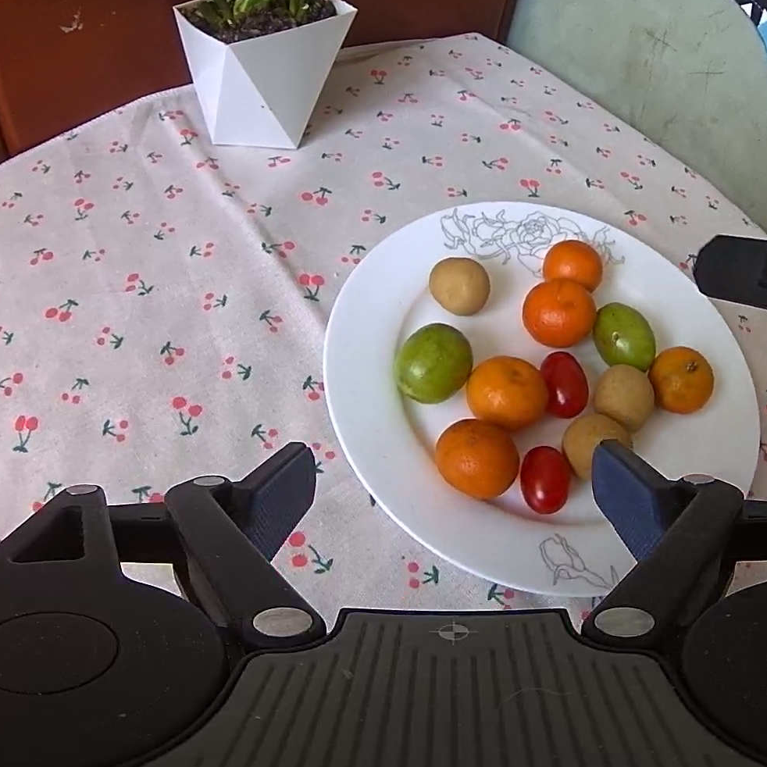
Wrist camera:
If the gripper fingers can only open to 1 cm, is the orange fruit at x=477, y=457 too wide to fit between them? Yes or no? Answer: Yes
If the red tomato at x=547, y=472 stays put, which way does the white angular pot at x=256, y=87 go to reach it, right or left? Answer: Right
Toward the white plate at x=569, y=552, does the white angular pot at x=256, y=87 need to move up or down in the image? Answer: Down
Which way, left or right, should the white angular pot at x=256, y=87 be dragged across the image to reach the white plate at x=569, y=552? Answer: Right
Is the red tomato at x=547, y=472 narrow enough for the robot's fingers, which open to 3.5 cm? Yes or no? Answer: Yes
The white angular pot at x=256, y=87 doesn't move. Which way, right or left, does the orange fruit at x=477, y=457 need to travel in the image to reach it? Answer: Left
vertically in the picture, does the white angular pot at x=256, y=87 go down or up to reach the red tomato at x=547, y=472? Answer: Down
